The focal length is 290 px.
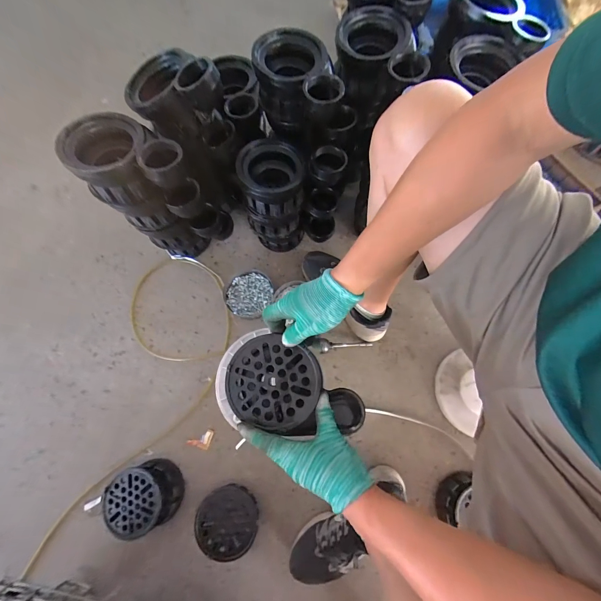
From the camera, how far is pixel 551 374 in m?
0.276

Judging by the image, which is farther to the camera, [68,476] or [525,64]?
[68,476]

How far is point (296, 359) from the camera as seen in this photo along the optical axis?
41.8 centimetres

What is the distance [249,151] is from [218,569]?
895 millimetres

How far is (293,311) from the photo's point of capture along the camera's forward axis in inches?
14.80

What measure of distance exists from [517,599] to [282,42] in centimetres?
85.9

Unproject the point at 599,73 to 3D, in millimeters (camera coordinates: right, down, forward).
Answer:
(217, -165, 207)

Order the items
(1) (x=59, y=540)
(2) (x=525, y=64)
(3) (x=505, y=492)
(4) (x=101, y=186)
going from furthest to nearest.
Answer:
(1) (x=59, y=540)
(4) (x=101, y=186)
(3) (x=505, y=492)
(2) (x=525, y=64)

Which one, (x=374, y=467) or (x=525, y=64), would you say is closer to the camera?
(x=525, y=64)

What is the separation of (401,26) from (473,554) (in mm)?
867

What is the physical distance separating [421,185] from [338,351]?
501 mm

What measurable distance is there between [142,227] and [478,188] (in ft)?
2.078

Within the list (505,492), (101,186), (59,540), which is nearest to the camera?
(505,492)

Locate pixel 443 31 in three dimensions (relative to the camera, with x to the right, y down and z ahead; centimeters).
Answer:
(30.9, -58.2, 61.8)

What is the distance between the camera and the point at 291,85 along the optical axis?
1.767 ft

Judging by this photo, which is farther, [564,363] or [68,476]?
[68,476]

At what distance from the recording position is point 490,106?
0.905ft

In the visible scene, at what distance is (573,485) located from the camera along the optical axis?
0.287 meters

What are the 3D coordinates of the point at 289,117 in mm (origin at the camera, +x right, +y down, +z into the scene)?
(-22, -380, 591)

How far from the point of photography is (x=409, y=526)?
0.964 feet

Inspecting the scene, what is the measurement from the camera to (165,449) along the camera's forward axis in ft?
2.243

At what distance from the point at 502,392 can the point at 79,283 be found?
0.993m

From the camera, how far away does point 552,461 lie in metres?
0.305
